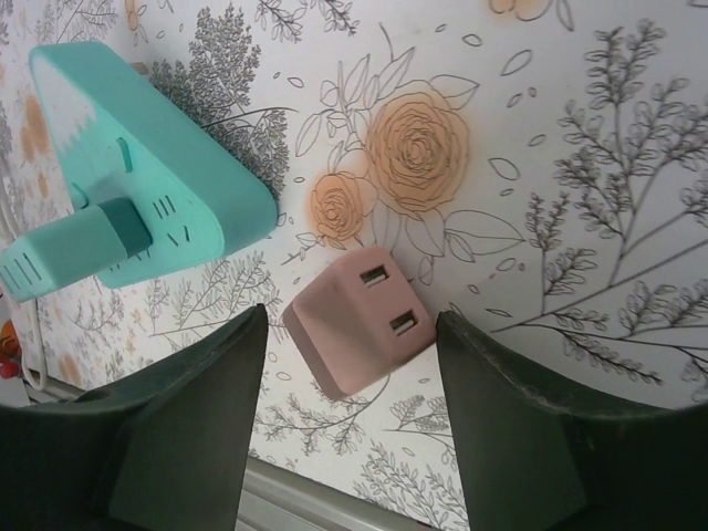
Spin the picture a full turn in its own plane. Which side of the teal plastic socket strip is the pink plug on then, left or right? right
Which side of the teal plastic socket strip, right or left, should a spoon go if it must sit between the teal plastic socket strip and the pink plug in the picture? right
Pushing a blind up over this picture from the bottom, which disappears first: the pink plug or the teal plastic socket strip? the pink plug
